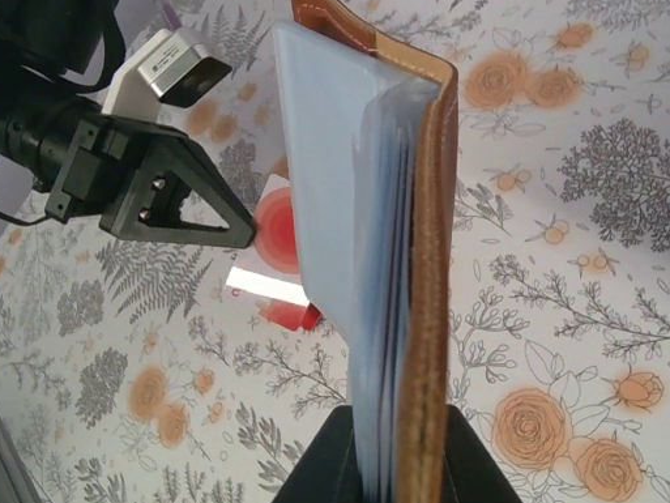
Tell me how far into the scene point (x=60, y=163) sits, measured from the camera. No need to be exact.
Answer:
approx. 35cm
Judging from the image, how far is point (x=221, y=30) from point (x=81, y=418)? No need to be exact.
Answer:
approx. 38cm
Next: point (x=81, y=418) or point (x=400, y=166), which is closer to the camera?
Answer:
point (x=400, y=166)
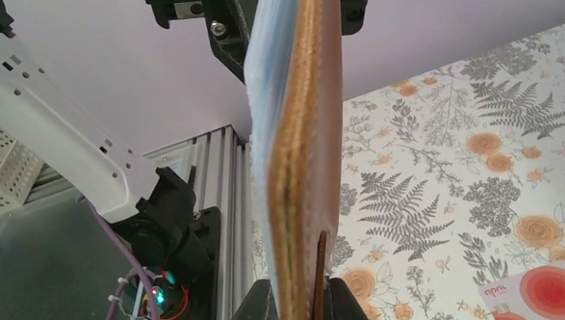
Tell me how far into the scene point (x=53, y=110) sits, measured from the camera. No need to be exact.
Answer:
approx. 37cm
Judging from the image, how far is point (x=422, y=125) from point (x=476, y=260)? No need to be exact.
Answer:
approx. 23cm
Next: point (x=408, y=98) or point (x=128, y=306), which is closer to the camera?
Answer:
point (x=128, y=306)
